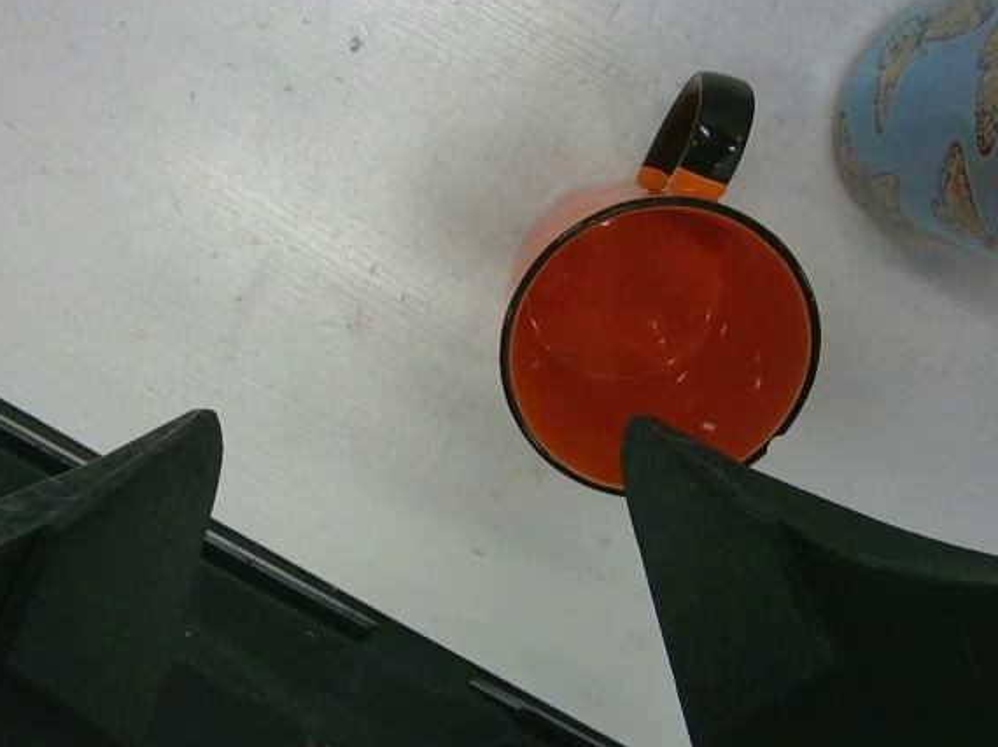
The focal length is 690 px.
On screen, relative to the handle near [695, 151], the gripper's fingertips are lower.
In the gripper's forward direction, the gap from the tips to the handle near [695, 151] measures 7.6 cm.
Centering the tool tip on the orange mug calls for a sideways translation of 8.9 cm right.
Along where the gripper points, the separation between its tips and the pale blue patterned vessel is 8.7 cm.
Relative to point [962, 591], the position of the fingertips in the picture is higher.
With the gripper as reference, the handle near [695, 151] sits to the right.
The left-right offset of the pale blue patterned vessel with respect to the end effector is 13.8 cm right.
